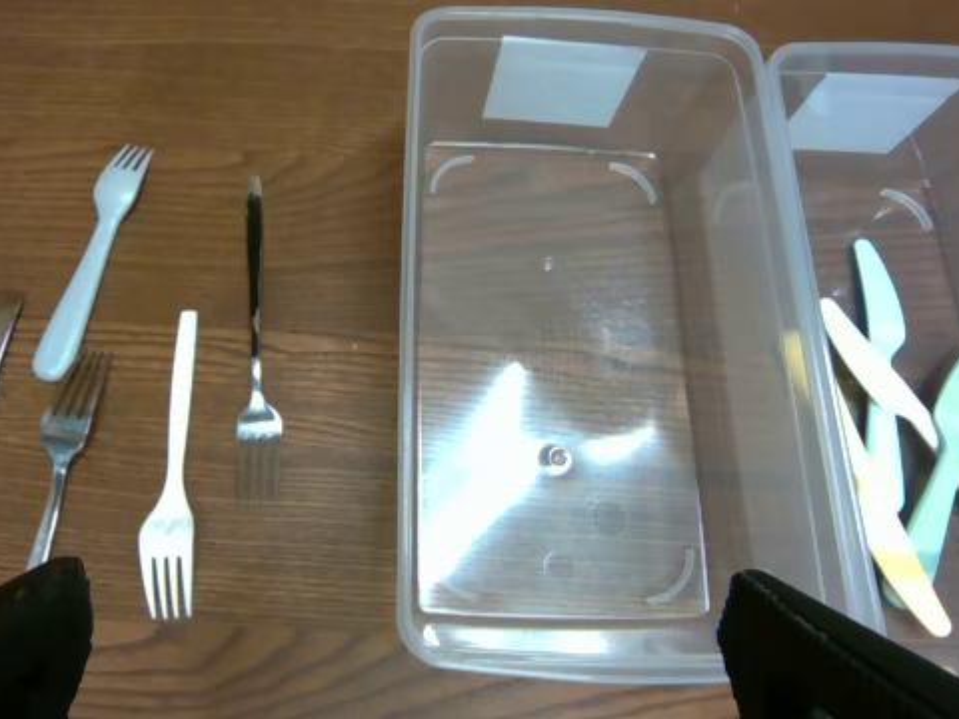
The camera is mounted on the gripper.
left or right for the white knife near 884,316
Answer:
That's right.
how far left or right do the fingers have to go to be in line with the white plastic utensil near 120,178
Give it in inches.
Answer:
I'd say 7.0 inches left.
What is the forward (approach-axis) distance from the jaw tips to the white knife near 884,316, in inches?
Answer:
Estimated 11.7 inches.
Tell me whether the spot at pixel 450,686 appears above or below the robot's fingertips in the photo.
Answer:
In the photo, the spot at pixel 450,686 is below the robot's fingertips.
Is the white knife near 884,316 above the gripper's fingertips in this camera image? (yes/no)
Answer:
Yes.
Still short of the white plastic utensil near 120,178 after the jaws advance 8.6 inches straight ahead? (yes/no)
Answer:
yes
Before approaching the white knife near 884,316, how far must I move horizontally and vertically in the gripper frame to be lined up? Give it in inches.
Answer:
It's 11.4 inches right and 3.0 inches down in the gripper's frame.
